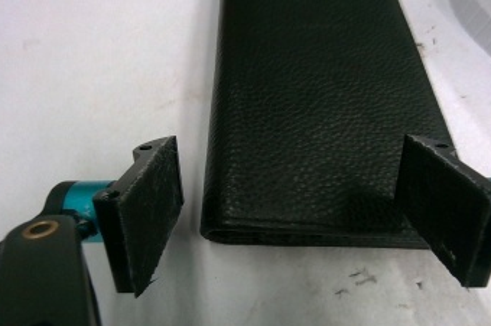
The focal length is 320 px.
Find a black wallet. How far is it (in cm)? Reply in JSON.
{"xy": [322, 93], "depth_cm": 12.4}
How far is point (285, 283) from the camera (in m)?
0.103
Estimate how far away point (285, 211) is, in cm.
9.7
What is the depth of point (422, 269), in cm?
11.3
